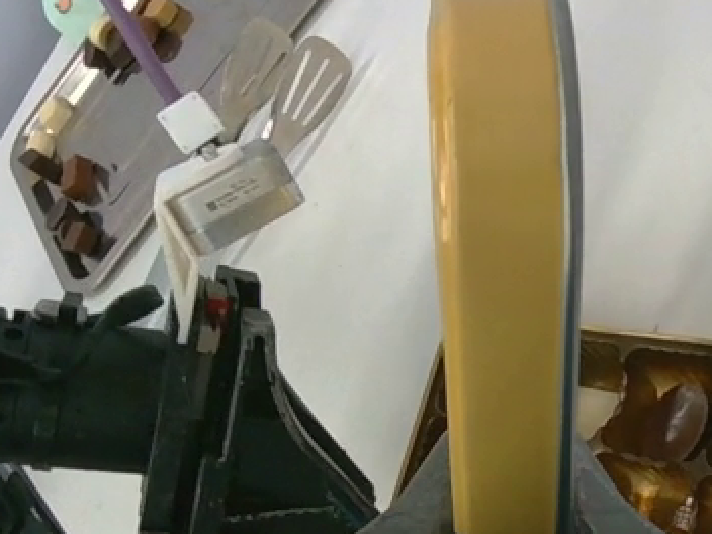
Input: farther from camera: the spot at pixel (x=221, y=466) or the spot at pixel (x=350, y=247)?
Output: The spot at pixel (x=350, y=247).
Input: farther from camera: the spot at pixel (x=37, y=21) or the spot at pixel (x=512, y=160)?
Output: The spot at pixel (x=37, y=21).
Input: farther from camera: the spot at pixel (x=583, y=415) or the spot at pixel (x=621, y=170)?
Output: The spot at pixel (x=621, y=170).
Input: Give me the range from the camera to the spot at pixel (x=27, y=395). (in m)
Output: About 0.323 m.
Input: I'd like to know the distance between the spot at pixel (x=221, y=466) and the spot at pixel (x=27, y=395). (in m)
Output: About 0.069 m.
